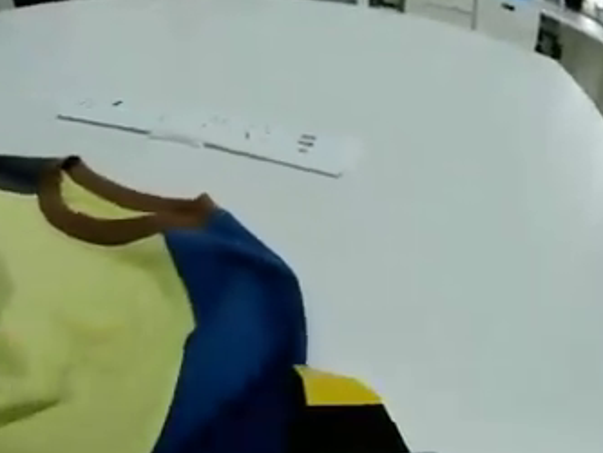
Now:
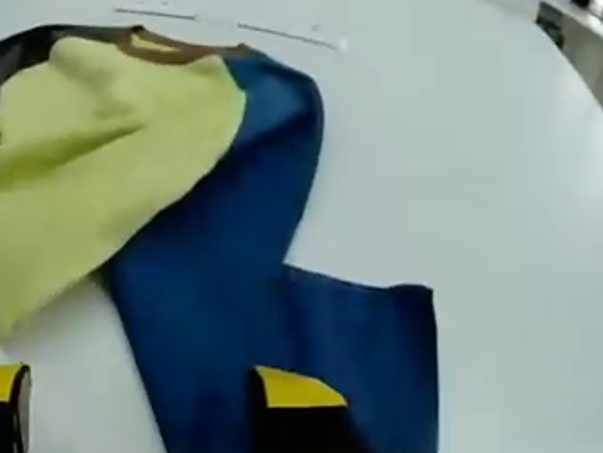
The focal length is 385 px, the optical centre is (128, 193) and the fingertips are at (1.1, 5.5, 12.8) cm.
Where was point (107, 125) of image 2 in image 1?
[11, 392]
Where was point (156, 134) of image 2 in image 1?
[75, 419]
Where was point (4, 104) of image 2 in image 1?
out of view
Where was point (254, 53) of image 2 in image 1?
[216, 218]
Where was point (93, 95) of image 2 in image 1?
out of view
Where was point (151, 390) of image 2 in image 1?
out of view
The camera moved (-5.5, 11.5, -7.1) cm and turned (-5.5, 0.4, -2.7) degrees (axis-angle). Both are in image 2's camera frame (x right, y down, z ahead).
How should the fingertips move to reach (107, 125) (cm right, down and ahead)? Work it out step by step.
In image 1: (11, 392)
Lens distortion: too large to triangulate
Depth ≈ 22.8 cm
Right of the camera = (x - centre x) * depth / focal length = (107 - 128) * 22.8 / 385 = -1.2 cm
Down from the camera = (y - centre y) * depth / focal length = (125 - 193) * 22.8 / 385 = -4.0 cm
From the fingertips = (right, down, depth) - fingertips = (-1.2, -4.0, 22.8) - (1.1, 5.5, 12.8) = (-2.3, -9.5, 10.0) cm
Between the fingers? no
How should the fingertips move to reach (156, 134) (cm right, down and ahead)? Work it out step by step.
In image 1: (75, 419)
Lens distortion: too large to triangulate
Depth ≈ 21.8 cm
Right of the camera = (x - centre x) * depth / focal length = (156 - 128) * 21.8 / 385 = 1.6 cm
Down from the camera = (y - centre y) * depth / focal length = (134 - 193) * 21.8 / 385 = -3.3 cm
From the fingertips = (right, down, depth) - fingertips = (1.6, -3.3, 21.8) - (1.1, 5.5, 12.8) = (0.5, -8.8, 9.0) cm
Between the fingers? no
